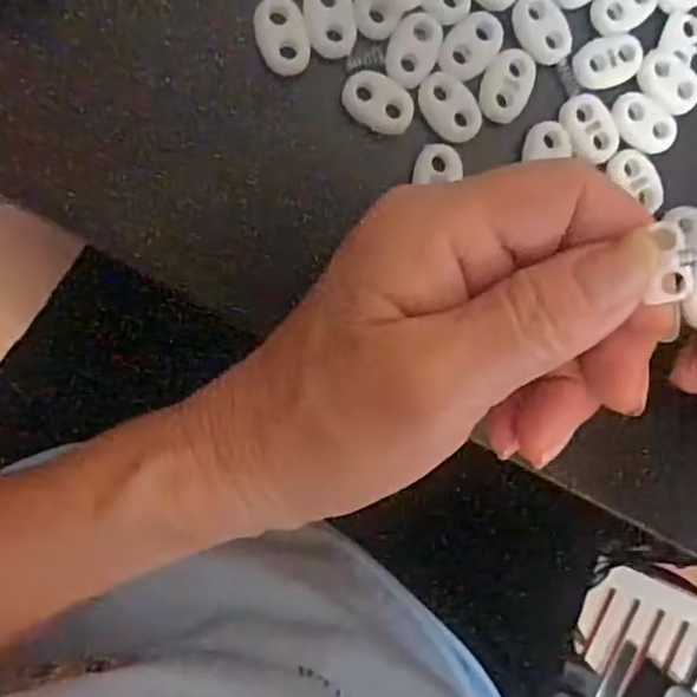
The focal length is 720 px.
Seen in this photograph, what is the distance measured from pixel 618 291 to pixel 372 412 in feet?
0.20

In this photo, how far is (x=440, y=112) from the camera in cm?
22.5

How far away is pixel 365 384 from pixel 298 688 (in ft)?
0.48

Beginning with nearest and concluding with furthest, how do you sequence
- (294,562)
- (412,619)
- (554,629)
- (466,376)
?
(466,376)
(294,562)
(412,619)
(554,629)

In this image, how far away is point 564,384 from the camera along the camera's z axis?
0.621 feet

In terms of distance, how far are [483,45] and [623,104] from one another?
0.163 feet

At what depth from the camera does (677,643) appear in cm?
74.6

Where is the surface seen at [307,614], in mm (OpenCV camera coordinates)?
(-16, 107, 290)

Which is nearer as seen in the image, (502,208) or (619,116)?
(502,208)

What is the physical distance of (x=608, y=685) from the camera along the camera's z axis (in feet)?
2.34

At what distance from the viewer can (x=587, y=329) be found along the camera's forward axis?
0.16m

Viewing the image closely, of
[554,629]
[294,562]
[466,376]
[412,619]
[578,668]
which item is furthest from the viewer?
[578,668]

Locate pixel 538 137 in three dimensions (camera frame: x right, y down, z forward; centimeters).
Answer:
(6.0, -6.7, 23.0)

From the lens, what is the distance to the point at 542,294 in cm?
15.9

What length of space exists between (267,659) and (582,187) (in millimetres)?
197

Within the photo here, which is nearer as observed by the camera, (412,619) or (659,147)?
(659,147)

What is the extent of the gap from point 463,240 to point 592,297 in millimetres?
31

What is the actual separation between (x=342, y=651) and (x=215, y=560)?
6.2cm

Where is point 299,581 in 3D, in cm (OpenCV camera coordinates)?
(-2.0, 9.7, 30.1)

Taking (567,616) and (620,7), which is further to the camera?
(567,616)

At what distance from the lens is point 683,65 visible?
23.6 centimetres

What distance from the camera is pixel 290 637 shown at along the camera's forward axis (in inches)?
10.90

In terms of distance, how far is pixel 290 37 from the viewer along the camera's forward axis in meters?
0.21
